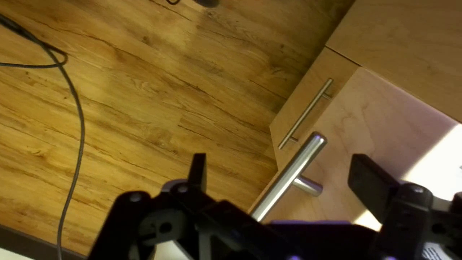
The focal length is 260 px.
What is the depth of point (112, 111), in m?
1.02
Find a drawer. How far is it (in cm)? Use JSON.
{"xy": [332, 67], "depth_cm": 67.4}
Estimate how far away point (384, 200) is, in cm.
12.8
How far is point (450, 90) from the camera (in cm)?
31.9
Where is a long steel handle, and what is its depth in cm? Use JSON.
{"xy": [321, 94], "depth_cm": 60.3}
